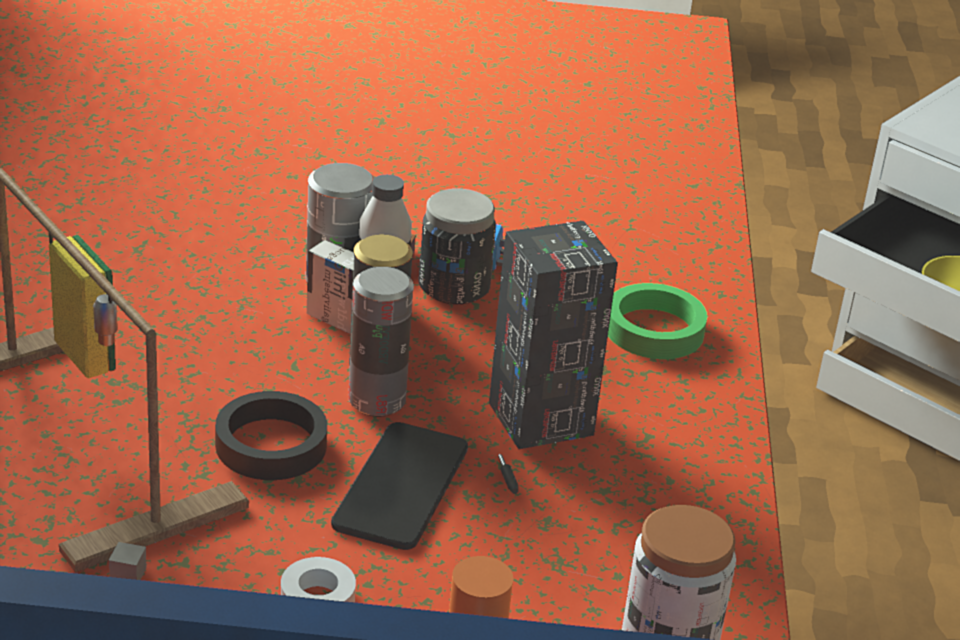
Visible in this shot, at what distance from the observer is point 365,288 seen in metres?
1.64

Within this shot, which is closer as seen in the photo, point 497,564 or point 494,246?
point 497,564

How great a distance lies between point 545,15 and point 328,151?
0.48 meters

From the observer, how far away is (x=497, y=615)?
144.4 centimetres

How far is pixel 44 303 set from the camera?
1.82 m

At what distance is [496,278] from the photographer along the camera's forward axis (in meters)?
1.92

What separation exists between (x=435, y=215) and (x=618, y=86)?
0.56 metres

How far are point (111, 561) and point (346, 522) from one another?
200 millimetres

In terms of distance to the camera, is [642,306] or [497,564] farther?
[642,306]

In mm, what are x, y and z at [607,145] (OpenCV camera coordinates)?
(148, -203, 2177)

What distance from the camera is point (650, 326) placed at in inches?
73.58

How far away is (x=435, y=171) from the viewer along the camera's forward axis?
82.48 inches

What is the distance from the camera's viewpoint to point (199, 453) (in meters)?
1.65

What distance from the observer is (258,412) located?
168.7 centimetres

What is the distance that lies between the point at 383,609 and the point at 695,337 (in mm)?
1126

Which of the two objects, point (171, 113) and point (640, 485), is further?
point (171, 113)

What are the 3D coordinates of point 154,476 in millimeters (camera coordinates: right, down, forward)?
(-264, 127, 1520)
